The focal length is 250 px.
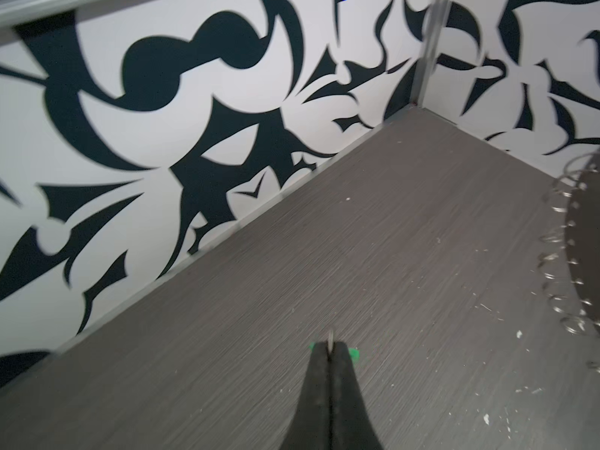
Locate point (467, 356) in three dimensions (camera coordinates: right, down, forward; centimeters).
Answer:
(26.6, 19.4, 37.7)

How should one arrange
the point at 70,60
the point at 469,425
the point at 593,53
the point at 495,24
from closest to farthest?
the point at 70,60
the point at 469,425
the point at 593,53
the point at 495,24

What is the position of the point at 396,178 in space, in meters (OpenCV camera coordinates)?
(0.240, -0.107, 0.587)

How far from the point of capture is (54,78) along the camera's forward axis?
308 mm

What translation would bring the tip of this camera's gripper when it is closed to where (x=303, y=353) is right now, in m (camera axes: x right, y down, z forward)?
(-0.001, 0.149, 0.326)

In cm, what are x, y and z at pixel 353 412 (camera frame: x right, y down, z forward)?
(1.4, 4.3, 6.3)

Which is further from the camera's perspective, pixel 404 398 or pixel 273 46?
pixel 273 46

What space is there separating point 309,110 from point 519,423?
613 millimetres

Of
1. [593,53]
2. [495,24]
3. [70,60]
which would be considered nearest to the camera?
[70,60]

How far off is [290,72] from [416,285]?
0.44 meters

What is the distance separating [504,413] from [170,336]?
535 mm

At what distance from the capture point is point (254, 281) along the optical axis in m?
0.50

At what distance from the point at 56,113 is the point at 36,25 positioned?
0.08 meters

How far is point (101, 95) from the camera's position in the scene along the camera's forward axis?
13.37 inches

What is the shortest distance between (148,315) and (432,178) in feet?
2.15

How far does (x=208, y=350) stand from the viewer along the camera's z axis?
0.45 metres

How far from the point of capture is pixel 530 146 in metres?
0.58

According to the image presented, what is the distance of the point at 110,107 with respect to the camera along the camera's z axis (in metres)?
0.35

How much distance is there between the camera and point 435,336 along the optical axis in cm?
39.9

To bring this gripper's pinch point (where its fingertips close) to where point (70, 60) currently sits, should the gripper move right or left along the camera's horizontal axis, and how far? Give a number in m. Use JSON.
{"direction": "left", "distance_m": 0.265}

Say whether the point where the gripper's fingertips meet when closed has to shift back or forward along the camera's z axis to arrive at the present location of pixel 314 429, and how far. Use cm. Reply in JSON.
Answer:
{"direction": "back", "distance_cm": 3.6}

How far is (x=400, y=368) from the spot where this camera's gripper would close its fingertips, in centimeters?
36.4

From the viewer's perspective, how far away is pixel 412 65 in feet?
2.19

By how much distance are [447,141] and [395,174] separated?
0.19 meters

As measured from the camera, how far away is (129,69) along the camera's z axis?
1.111ft

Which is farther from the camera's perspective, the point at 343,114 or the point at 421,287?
the point at 343,114

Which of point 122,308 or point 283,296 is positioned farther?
point 122,308
